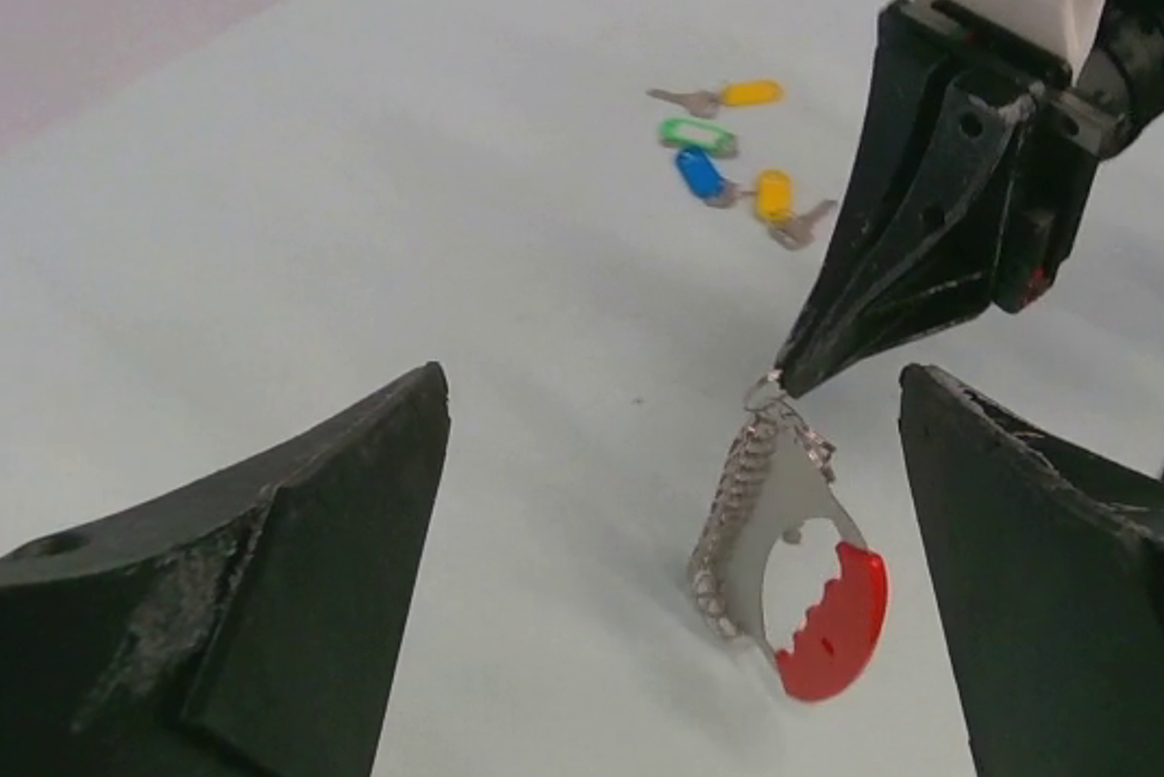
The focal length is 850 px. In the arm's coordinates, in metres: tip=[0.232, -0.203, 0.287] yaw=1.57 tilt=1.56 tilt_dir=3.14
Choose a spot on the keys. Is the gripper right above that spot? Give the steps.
Keys: pixel (727, 153)
Spot straight below the gripper: (662, 728)
Offset right in the picture ≈ 0.042 m
Offset up in the picture ≈ 0.356 m
Picture right, in the arm's axes = (cos(yaw), sin(yaw)) = (cos(1.57), sin(1.57)) = (0.001, 1.000)
Picture up, in the arm's axes = (-sin(yaw), cos(yaw)) = (-1.000, 0.001)
Move = offset right × picture right + offset up × picture up = 0.042 × (0.001, 1.000) + 0.356 × (-1.000, 0.001) = (-0.356, 0.042) m
Target = tip + move = (0.232, -0.203) + (-0.356, 0.042) = (-0.124, -0.161) m
Distance to move = √((-0.356)² + 0.042²) = 0.358 m
Lined up (within 0.02 m)? 0.358 ≥ 0.02, so no
